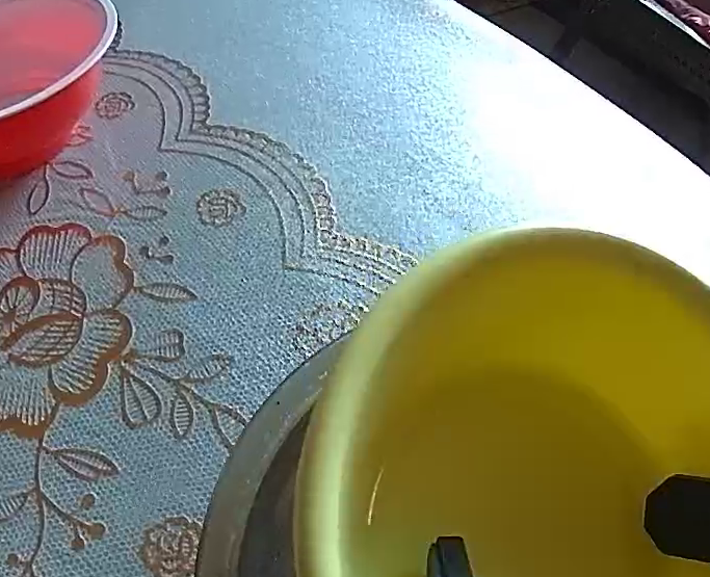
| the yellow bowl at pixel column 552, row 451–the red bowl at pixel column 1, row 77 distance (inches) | 12.0 |
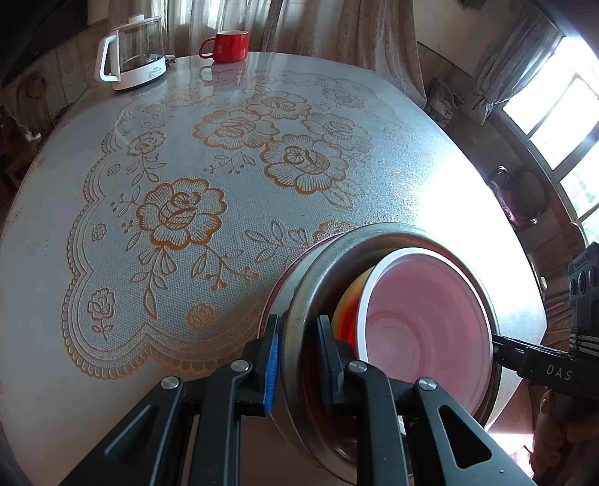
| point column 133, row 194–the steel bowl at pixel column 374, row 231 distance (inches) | 9.2 |
